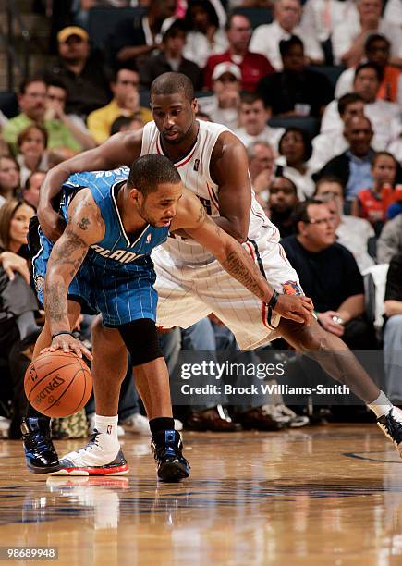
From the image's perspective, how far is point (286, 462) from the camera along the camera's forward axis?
976 cm

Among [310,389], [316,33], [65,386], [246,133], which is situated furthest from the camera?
[316,33]

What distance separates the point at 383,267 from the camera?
1484 centimetres

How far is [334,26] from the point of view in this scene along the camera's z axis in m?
21.7

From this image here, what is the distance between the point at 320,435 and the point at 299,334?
3529 millimetres

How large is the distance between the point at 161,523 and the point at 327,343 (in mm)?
3248

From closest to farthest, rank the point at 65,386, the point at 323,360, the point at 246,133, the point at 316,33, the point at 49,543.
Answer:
the point at 49,543, the point at 65,386, the point at 323,360, the point at 246,133, the point at 316,33

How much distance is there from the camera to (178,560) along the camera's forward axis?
5.09 meters

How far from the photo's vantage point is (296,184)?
1723 cm

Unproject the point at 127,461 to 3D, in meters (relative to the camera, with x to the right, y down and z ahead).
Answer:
(-0.36, 0.86, 10.13)

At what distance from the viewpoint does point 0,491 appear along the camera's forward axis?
7.74 m

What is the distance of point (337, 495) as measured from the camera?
743 cm

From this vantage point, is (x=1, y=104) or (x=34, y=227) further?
(x=1, y=104)

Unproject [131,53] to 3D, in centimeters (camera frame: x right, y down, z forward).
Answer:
(-69, -229, 2077)

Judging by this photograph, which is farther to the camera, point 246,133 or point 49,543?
point 246,133

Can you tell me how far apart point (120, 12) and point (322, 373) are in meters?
8.48

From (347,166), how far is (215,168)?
8.52 metres

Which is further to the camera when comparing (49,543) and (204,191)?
(204,191)

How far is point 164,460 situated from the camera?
8336 millimetres

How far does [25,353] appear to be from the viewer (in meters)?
12.7

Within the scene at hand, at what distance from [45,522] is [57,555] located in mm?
982

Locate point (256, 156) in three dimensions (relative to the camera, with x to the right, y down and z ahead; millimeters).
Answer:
(444, -1011, 16719)

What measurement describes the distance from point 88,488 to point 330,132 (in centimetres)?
1102
